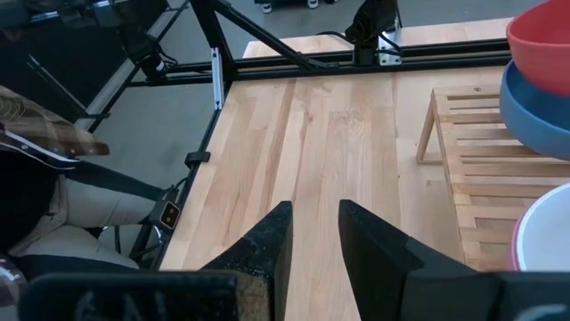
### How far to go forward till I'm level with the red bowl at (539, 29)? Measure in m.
0.236 m

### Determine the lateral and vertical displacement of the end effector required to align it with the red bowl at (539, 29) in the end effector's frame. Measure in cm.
25.7 cm to the right, 8.1 cm up

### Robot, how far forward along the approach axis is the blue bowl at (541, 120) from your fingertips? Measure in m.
0.165 m

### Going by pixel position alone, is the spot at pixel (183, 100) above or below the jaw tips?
Above

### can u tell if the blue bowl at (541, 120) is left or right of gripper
Right

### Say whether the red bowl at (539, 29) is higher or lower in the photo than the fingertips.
Higher

